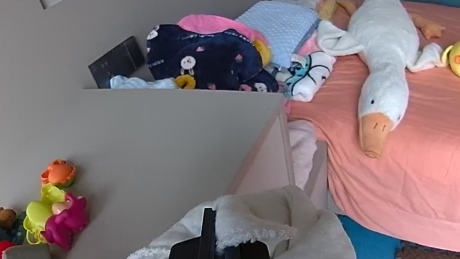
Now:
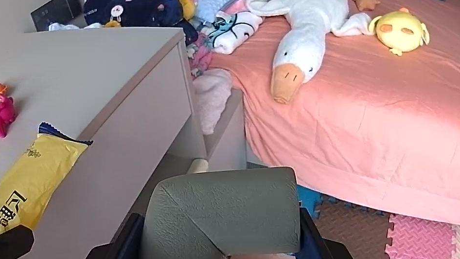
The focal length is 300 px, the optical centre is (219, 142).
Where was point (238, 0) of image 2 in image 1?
[308, 39]
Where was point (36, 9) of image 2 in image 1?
[94, 61]
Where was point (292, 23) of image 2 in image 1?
[369, 63]
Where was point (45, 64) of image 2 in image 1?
[119, 138]
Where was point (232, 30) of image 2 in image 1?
[309, 75]
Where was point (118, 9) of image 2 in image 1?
[190, 60]
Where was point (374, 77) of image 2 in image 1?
[457, 117]
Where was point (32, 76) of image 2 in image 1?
[104, 153]
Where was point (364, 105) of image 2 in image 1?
[452, 150]
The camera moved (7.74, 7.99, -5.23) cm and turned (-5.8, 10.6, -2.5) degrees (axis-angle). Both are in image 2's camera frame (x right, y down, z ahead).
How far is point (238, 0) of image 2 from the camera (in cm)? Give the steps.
Match in image 1: (308, 39)
Lens distortion: too large to triangulate
Depth ≈ 101.6 cm
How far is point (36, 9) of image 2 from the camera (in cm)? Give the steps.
Match in image 1: (94, 61)
Lens distortion: too large to triangulate
Depth ≈ 63.6 cm
